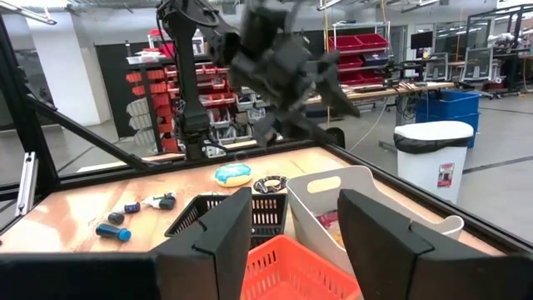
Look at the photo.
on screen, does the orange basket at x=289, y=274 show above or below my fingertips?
Below.
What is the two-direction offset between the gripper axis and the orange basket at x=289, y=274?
Right by 1.2 cm and down by 17.3 cm.
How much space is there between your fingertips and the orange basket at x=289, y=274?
About 21.9 cm.
